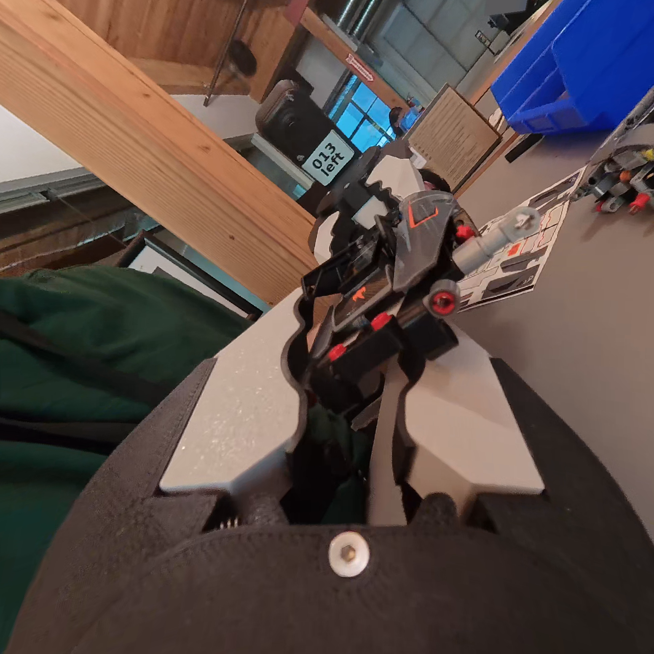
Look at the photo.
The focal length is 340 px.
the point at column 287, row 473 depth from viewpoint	2.9 inches
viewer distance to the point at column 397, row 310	3.6 inches
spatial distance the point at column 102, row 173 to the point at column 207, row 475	34.0 inches
